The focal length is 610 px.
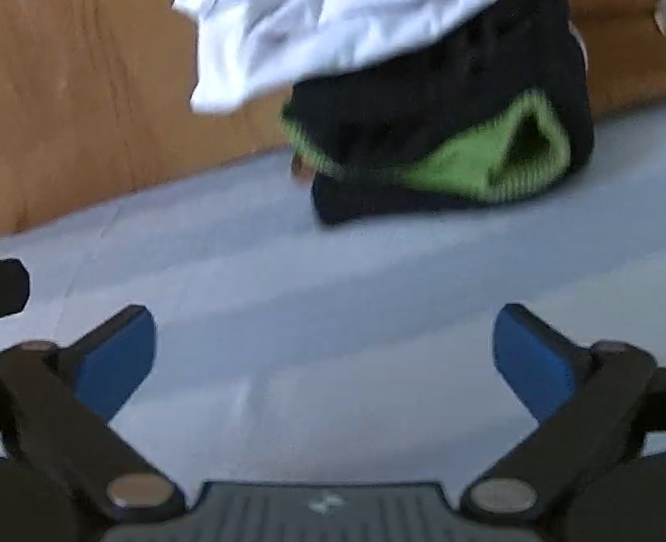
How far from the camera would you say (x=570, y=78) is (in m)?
0.26

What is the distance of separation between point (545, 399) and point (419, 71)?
0.639 feet

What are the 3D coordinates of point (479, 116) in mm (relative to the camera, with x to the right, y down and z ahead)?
(65, -67, 261)

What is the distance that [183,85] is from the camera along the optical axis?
44.0 cm

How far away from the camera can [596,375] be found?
8.5 centimetres

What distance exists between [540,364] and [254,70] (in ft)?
0.69

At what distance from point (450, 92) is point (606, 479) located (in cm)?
22.5

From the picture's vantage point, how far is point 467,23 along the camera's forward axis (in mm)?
254

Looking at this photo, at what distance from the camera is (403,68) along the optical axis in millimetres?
266

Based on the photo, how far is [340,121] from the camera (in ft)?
0.92

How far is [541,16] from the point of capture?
0.818ft

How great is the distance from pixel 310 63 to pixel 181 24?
20.3cm

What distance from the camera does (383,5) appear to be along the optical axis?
0.822 feet

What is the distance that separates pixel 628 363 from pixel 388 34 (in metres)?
0.20

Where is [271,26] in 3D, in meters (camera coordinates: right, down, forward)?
(-0.028, -0.109, 0.262)

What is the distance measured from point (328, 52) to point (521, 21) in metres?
0.09

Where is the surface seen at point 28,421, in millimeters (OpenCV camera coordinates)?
(-39, 21, 72)

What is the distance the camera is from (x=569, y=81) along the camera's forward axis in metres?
0.25
